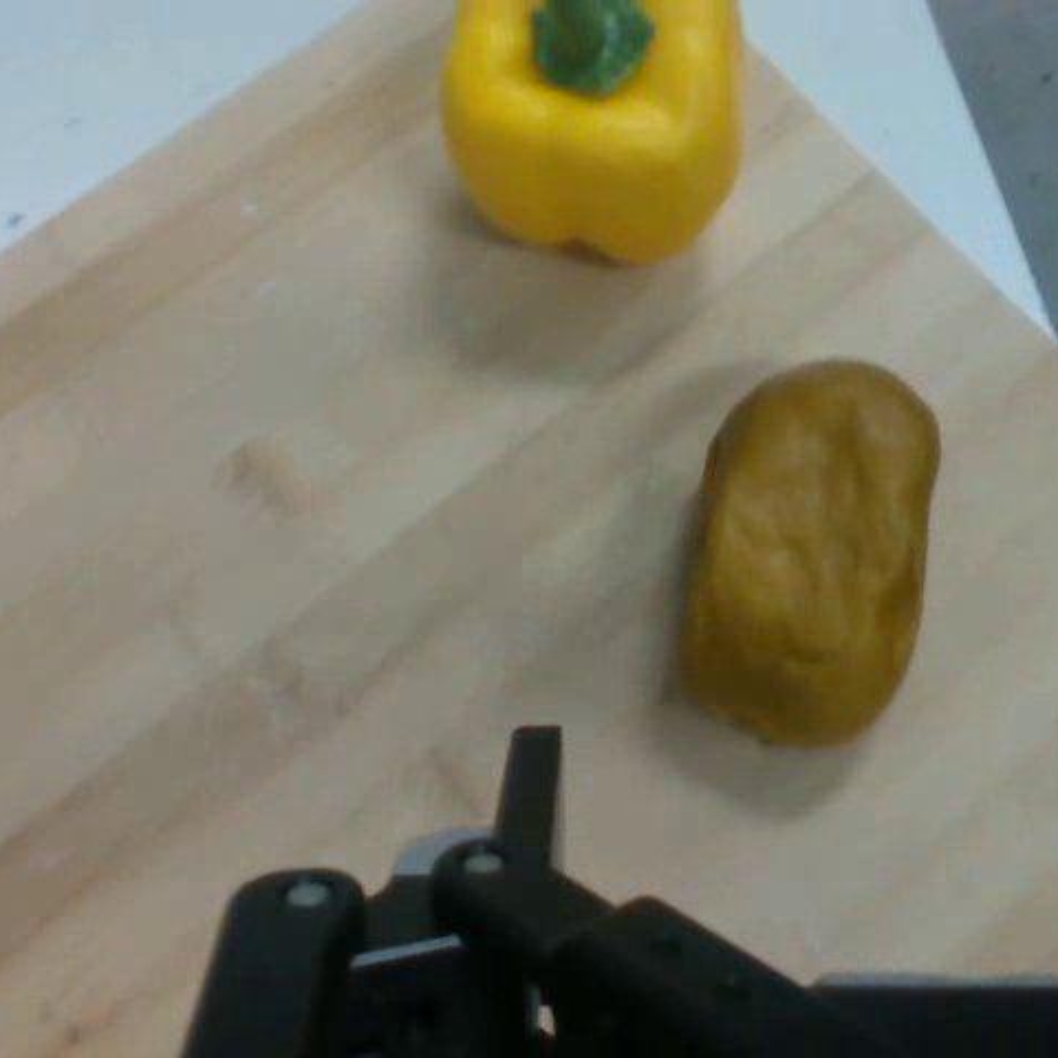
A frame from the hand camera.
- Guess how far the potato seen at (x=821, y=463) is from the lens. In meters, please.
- 0.301 meters
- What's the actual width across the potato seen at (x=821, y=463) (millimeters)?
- 51 millimeters
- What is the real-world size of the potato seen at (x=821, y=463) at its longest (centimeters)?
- 9.0 centimeters
